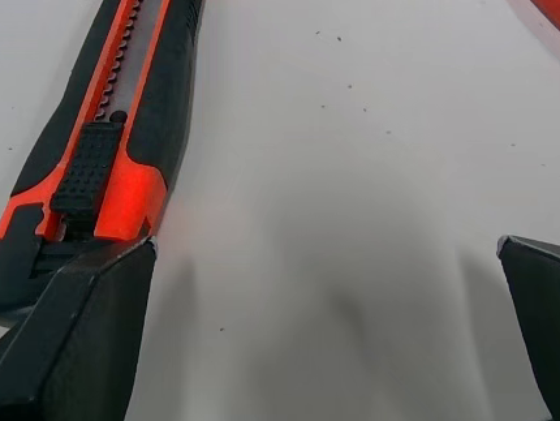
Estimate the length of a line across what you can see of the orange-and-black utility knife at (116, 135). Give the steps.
Real size ≈ 3.7 cm
Edges: (57, 107), (177, 164)
Size in the image = √((177 − 57)² + (164 − 107)²) = 133 px
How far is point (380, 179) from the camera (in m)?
0.136
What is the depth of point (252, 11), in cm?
16.2
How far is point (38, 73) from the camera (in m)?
0.151
